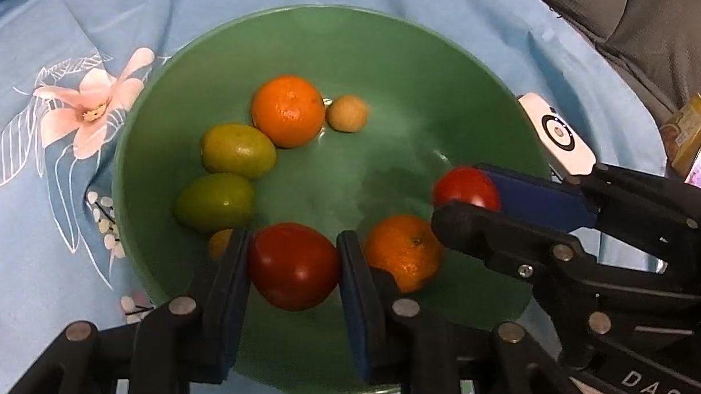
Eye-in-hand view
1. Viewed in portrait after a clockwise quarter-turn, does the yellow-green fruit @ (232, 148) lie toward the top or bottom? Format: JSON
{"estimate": "top"}
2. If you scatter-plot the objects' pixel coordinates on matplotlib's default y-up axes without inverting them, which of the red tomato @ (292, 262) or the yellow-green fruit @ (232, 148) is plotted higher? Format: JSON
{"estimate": "the red tomato"}
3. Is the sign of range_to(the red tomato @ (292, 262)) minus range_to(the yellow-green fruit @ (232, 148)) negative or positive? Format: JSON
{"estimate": "negative"}
